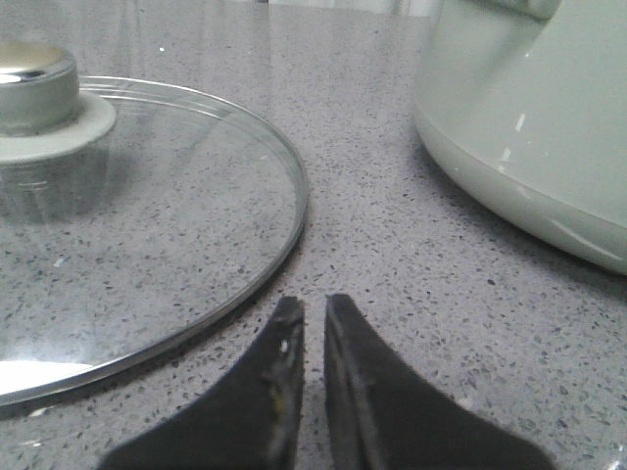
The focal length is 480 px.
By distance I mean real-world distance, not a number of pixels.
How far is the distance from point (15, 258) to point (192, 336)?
0.081m

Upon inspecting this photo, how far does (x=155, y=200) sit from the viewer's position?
0.753ft

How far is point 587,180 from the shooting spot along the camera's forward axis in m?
0.175

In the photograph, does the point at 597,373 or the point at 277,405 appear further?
the point at 597,373

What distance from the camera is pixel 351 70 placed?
417 mm

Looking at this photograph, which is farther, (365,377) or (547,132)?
(547,132)

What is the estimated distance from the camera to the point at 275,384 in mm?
75

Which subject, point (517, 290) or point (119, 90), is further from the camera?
point (119, 90)

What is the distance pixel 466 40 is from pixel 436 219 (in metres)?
0.083

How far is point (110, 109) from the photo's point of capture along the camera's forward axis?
0.729 feet

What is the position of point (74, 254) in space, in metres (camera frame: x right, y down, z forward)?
(-0.095, 0.015, 0.194)

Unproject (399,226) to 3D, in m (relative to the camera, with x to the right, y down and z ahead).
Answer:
(0.041, 0.005, 0.230)

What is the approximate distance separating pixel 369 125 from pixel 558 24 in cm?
16.3

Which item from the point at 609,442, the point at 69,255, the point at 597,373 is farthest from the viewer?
the point at 69,255

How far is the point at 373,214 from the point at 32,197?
0.158 metres

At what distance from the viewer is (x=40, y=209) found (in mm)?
216

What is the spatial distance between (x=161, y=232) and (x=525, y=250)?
0.539 feet

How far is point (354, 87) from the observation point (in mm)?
383

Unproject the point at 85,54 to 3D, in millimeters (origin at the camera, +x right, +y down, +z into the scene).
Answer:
(-180, -127, 385)

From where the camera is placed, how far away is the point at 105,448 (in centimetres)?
13.3

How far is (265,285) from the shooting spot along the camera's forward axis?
19.0cm

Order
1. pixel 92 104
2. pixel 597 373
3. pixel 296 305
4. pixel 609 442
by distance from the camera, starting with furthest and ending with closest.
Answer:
pixel 92 104 → pixel 597 373 → pixel 609 442 → pixel 296 305

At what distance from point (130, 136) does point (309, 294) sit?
15.8cm
